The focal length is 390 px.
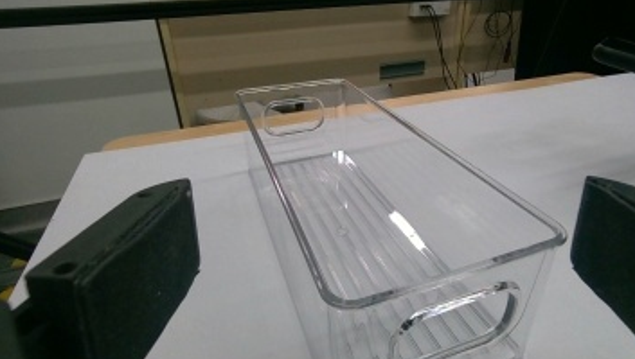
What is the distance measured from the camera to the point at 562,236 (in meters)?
0.145

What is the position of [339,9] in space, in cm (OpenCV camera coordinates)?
(8.2, -64.1, 144.7)

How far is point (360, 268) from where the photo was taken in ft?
0.788

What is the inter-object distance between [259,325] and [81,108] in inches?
54.02

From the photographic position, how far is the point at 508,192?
17.3 cm

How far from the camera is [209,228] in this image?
0.289 m

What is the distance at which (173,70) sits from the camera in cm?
138.6

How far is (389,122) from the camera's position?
273 mm

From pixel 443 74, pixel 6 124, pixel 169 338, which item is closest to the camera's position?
pixel 169 338

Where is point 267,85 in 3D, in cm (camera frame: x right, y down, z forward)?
(-19.1, -36.4, 150.8)

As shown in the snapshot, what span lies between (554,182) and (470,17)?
1536mm

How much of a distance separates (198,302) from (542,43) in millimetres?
1590

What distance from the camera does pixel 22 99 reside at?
1.258 m

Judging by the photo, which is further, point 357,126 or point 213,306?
point 357,126

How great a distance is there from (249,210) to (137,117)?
124.7cm

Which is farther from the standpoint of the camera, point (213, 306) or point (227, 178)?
point (227, 178)

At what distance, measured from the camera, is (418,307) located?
0.135 meters

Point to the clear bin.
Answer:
(393, 214)
